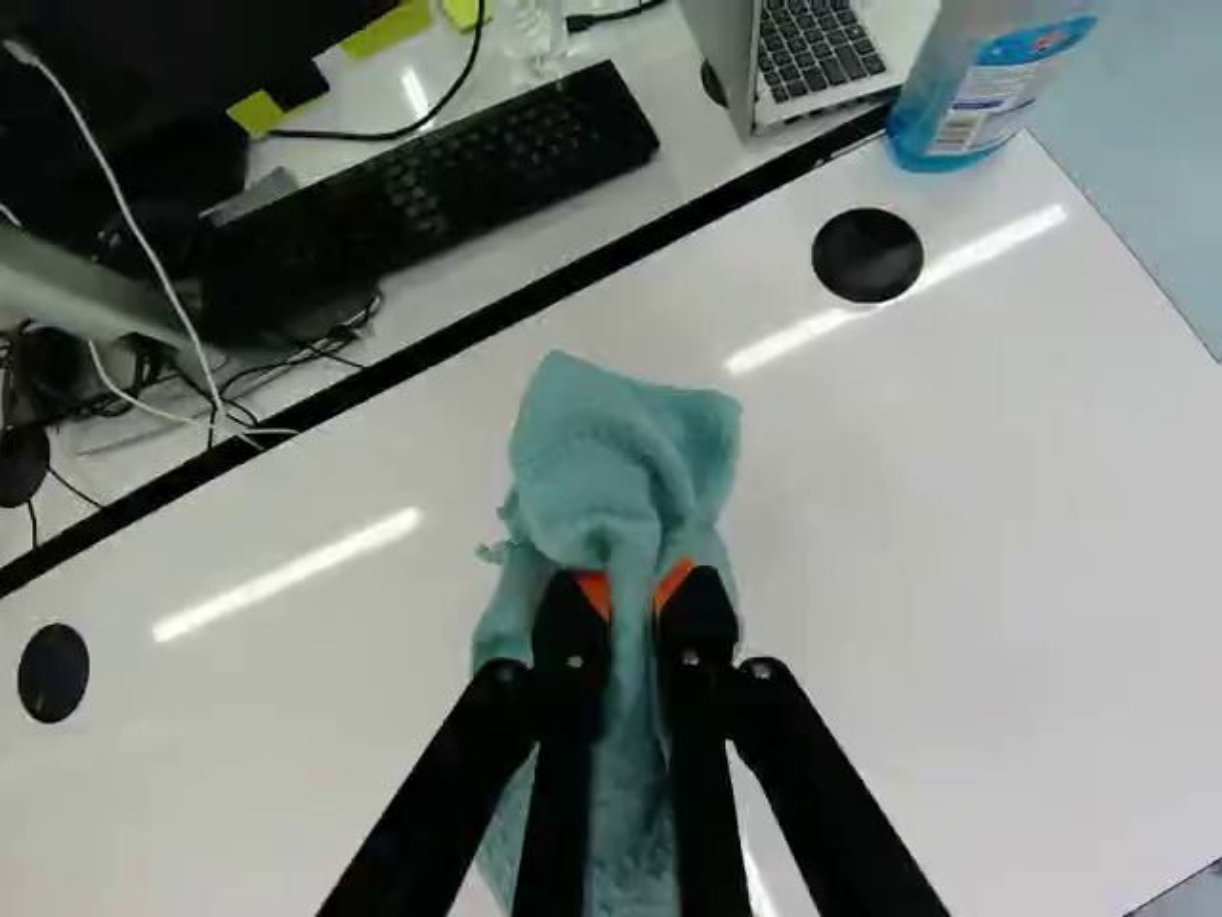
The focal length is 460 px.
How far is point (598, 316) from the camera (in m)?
0.406
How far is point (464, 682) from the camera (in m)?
0.359
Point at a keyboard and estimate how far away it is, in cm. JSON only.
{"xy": [482, 172], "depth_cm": 41.5}
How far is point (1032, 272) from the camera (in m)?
0.369
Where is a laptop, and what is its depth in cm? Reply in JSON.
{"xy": [791, 62], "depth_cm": 40.0}
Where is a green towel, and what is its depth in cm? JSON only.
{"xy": [621, 463], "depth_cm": 13.8}
